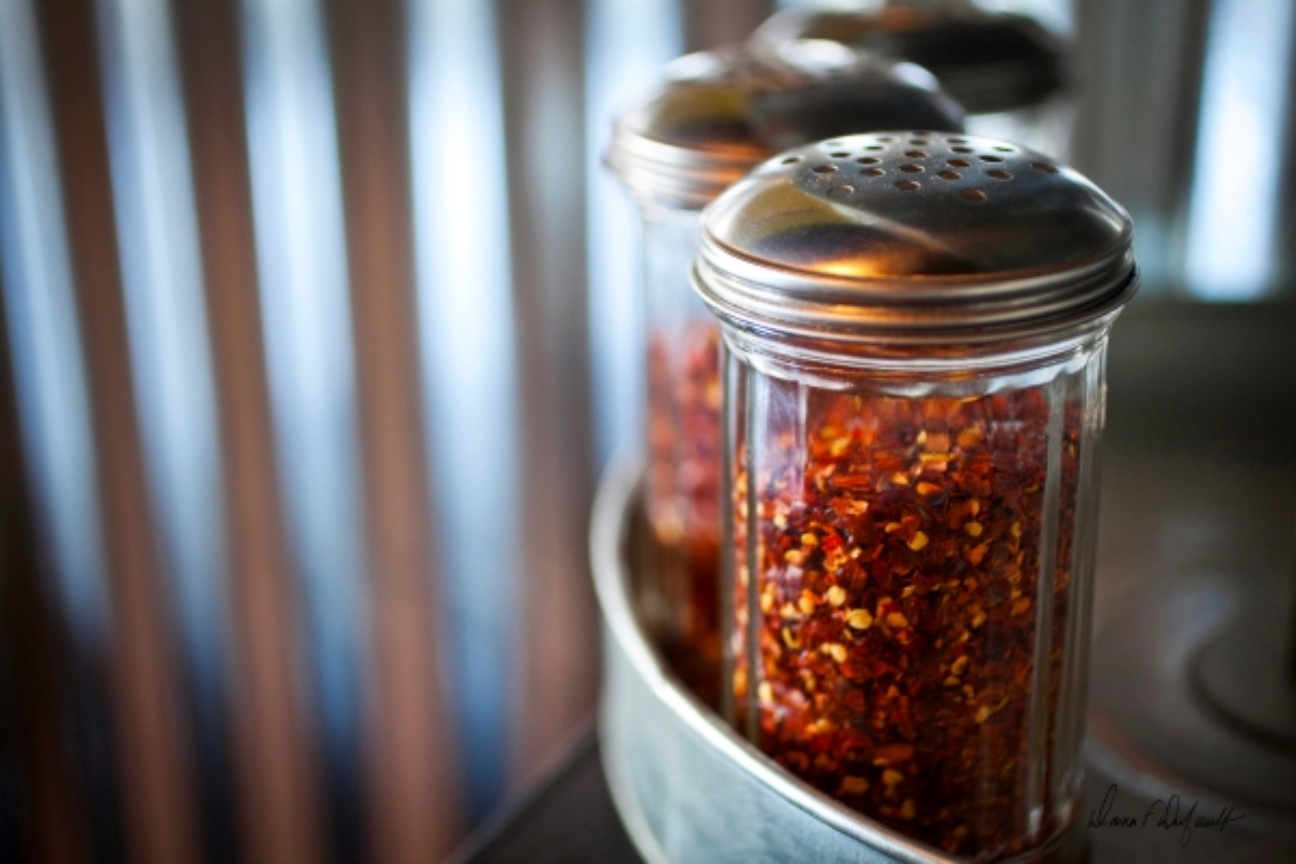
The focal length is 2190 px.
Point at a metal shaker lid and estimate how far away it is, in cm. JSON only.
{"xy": [912, 240], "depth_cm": 36.0}
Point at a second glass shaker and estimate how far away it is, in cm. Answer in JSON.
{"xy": [679, 327], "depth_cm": 49.5}
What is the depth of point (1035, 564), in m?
0.39
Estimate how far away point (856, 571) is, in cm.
38.7
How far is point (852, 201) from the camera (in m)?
0.37
